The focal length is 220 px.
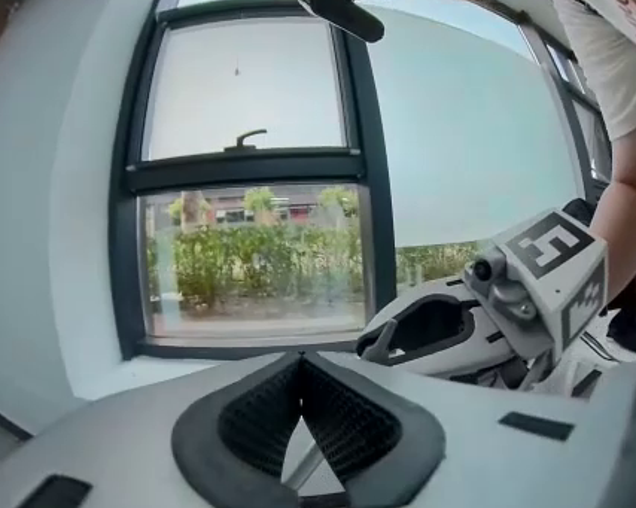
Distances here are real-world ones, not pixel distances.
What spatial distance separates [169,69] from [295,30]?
0.580 meters

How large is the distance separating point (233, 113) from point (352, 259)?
2.294ft

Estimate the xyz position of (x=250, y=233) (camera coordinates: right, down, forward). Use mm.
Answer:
(-242, -75, 786)

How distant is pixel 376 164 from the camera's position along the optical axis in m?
0.711

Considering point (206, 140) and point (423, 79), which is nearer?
point (206, 140)

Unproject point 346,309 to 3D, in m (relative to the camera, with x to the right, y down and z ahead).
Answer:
(0.106, 0.206, 0.831)

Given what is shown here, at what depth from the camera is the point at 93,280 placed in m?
0.512

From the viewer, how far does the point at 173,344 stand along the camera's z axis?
2.270 ft

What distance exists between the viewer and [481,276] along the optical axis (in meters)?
0.154

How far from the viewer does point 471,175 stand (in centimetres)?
87.9

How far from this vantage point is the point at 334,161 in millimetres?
728

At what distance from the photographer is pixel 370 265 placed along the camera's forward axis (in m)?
0.746

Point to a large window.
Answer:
(255, 206)

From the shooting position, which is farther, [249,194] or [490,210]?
[490,210]

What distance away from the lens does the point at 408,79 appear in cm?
82.3

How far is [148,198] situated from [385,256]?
908 mm

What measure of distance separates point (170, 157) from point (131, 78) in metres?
0.411
